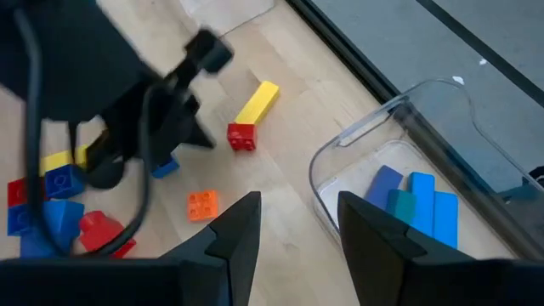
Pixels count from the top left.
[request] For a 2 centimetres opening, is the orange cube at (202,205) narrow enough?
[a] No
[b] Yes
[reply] a
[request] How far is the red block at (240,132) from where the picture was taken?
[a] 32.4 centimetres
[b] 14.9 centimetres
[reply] a
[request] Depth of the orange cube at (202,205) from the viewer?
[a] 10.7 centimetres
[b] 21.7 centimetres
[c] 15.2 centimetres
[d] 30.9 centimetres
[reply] d
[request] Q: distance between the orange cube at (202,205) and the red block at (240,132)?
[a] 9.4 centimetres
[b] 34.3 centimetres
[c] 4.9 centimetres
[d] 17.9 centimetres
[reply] a
